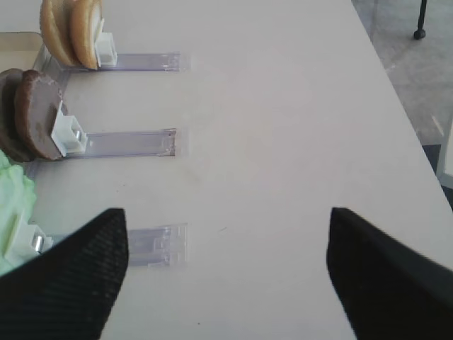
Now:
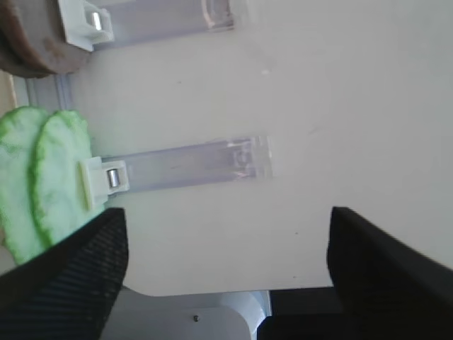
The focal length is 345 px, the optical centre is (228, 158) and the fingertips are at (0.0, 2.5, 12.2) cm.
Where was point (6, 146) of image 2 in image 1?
out of view
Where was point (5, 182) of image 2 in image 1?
out of view
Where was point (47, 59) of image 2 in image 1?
[33, 133]
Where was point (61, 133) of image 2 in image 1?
[16, 179]
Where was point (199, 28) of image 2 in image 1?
[150, 153]
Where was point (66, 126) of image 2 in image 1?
[22, 180]
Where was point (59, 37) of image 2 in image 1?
[47, 130]
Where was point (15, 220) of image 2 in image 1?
out of view
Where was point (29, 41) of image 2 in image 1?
[28, 115]
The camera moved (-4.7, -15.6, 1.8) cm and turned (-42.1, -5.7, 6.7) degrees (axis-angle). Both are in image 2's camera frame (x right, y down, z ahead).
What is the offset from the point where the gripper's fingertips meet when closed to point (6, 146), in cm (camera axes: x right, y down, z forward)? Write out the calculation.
Match in image 1: out of view, so can't triangulate
Depth by eye ≈ 18.9 cm
Right of the camera = (x - centre x) · depth / focal length = (6 - 228) · 18.9 / 345 = -12.2 cm
Down from the camera = (y - centre y) · depth / focal length = (146 - 158) · 18.9 / 345 = -0.7 cm
From the fingertips = (right, down, depth) - fingertips = (-12.2, -0.7, 18.9) - (0.0, 2.5, 12.2) = (-12.2, -3.2, 6.7) cm
If I closed now, would that point be between the fingertips? no
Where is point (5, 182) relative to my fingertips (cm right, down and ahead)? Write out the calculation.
Match in image 1: out of view, so can't triangulate
Depth by eye ≈ 18.3 cm
Right of the camera = (x - centre x) · depth / focal length = (5 - 228) · 18.3 / 345 = -11.8 cm
Down from the camera = (y - centre y) · depth / focal length = (182 - 158) · 18.3 / 345 = 1.3 cm
From the fingertips = (right, down, depth) - fingertips = (-11.8, 1.3, 18.3) - (0.0, 2.5, 12.2) = (-11.8, -1.2, 6.1) cm
If I closed now, would that point be between the fingertips? no
